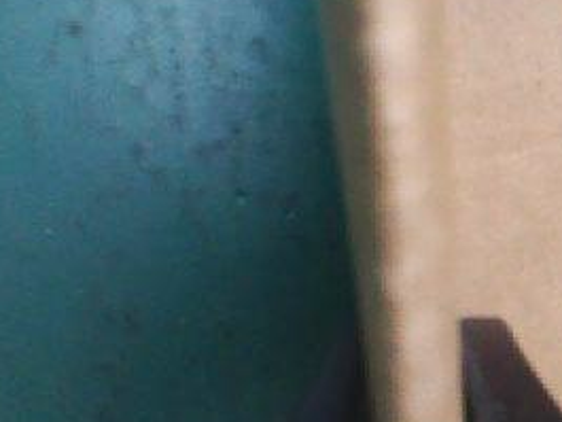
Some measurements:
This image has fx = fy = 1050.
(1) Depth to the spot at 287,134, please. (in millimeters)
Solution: 213 millimeters.
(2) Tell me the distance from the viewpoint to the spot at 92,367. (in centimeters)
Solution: 21.2 centimeters.
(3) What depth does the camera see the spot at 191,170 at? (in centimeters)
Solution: 21.3 centimeters.
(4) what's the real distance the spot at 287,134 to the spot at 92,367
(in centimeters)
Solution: 5.8 centimeters.
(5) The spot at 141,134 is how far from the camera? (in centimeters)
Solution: 21.2 centimeters.
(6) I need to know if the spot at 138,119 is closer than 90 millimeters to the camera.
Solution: No.
